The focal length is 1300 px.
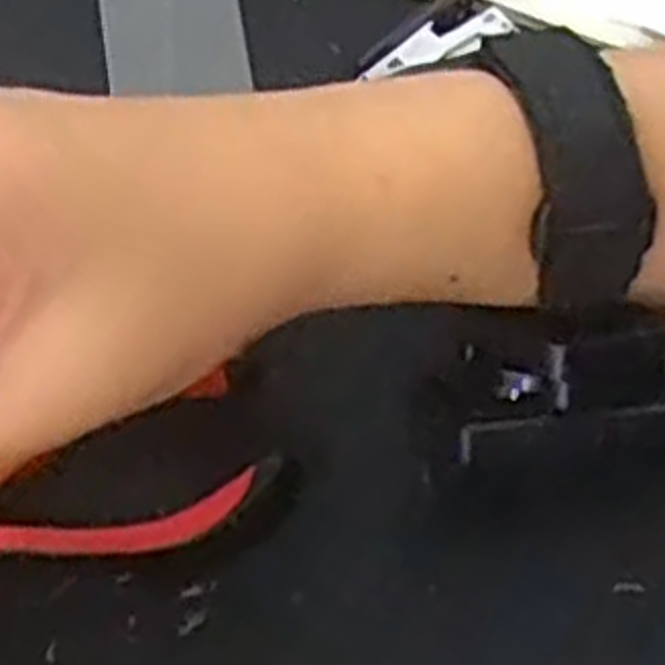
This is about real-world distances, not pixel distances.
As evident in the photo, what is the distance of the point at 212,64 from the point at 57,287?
141mm

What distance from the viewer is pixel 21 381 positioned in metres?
0.239

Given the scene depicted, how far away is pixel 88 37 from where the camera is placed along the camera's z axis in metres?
0.369

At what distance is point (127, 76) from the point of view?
362mm

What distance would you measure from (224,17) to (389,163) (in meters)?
0.123

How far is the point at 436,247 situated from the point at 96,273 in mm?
74

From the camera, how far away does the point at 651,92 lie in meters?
0.290

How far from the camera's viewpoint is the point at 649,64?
29.3 centimetres

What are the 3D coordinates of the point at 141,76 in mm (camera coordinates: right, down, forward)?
(-54, -72, 361)

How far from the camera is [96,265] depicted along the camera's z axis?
9.26 inches

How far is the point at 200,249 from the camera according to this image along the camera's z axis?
0.815 ft

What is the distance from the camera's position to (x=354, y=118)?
267mm

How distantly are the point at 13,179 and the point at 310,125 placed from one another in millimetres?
69

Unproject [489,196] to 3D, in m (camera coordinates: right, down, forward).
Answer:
(0.032, -0.028, 0.268)

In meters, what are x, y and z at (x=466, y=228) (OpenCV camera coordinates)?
(0.028, -0.022, 0.270)

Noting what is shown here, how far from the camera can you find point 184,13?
36.3 cm
